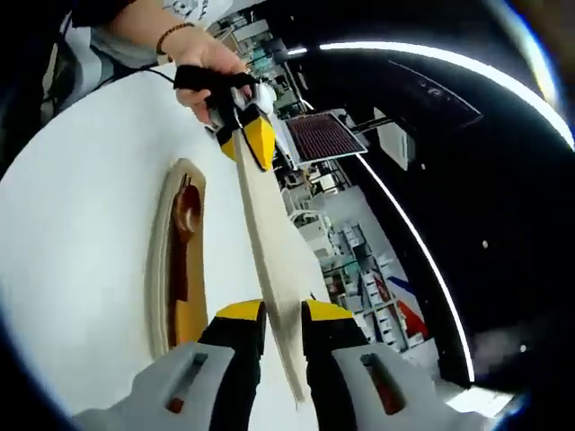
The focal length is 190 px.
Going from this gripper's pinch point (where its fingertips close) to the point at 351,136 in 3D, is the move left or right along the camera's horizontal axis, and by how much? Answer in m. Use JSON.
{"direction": "right", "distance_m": 0.226}

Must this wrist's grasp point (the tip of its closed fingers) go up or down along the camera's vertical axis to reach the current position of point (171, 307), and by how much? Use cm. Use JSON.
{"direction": "down", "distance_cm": 2.6}

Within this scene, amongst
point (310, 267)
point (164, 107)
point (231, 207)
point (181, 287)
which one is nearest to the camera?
point (181, 287)

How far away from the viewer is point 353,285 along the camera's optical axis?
4.42 m

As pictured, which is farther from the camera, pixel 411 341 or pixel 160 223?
pixel 411 341

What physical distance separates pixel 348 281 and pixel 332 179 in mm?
3184

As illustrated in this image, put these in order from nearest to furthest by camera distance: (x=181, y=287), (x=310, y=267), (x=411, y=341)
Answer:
(x=181, y=287), (x=310, y=267), (x=411, y=341)

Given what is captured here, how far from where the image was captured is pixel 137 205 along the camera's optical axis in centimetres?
13.6

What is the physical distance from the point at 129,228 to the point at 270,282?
12.9cm

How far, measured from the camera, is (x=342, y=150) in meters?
0.57

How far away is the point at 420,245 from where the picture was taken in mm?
3037

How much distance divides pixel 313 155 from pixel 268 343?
0.52 meters

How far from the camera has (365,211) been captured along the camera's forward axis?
5605 millimetres

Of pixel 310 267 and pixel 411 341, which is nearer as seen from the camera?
pixel 310 267

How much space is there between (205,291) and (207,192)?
150 millimetres

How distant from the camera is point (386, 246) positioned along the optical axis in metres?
4.78

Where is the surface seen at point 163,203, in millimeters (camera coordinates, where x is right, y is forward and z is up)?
(-131, 174, 13)

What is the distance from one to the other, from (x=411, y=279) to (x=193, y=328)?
211.39 inches

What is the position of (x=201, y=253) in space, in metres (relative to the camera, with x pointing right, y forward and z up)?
(-0.093, 0.192, -0.043)

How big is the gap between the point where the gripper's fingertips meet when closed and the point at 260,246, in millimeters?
48

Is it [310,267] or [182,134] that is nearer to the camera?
[182,134]

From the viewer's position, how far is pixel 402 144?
236.9cm

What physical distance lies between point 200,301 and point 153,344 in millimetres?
71

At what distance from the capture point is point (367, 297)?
163.21 inches

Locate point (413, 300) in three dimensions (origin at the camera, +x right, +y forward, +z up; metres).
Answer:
(3.285, 3.687, -2.195)

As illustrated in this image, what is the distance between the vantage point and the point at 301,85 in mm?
4789

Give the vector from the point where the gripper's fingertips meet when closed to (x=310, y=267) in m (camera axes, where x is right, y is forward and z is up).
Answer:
(0.099, 0.700, -0.180)
